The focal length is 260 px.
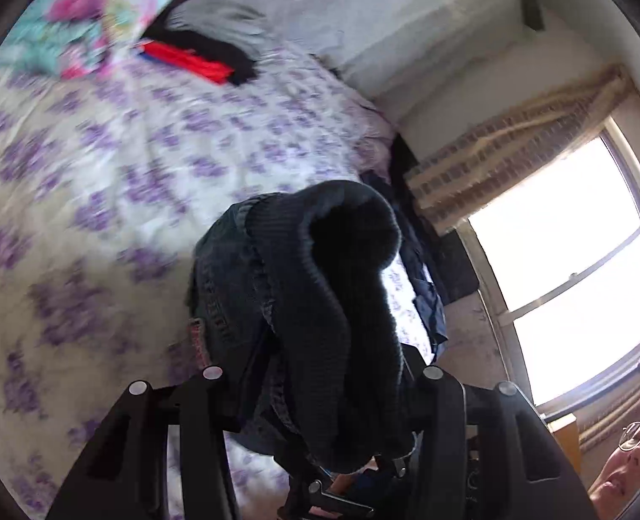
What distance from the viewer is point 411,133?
1.04 metres

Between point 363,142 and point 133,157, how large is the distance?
32.54 inches

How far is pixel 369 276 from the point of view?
0.267 ft

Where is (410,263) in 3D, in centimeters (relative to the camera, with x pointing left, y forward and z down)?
(-27.3, 75.0, 1.0)

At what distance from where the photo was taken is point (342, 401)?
0.08 metres

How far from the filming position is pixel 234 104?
0.43 metres

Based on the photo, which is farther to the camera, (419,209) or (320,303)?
(419,209)

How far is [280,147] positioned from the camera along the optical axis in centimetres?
48.8

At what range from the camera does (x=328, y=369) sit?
0.08 m

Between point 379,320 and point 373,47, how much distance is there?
2.990 feet

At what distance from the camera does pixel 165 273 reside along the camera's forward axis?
216 mm

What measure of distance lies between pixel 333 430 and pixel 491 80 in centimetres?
134.3

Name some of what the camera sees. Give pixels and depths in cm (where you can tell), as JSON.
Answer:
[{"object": "bright window", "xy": [577, 244]}, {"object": "bed", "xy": [113, 160], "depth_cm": 19.7}, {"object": "dark waistband", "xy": [336, 286]}, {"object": "bright patterned cloth", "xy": [75, 29]}]

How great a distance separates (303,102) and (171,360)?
27.98 inches

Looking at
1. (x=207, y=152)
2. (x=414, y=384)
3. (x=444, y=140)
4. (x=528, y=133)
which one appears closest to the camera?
(x=414, y=384)

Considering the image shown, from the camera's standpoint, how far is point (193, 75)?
14.25 inches

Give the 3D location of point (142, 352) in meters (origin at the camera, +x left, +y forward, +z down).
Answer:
(0.145, 0.166, 0.076)

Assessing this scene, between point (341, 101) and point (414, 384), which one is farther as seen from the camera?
point (341, 101)
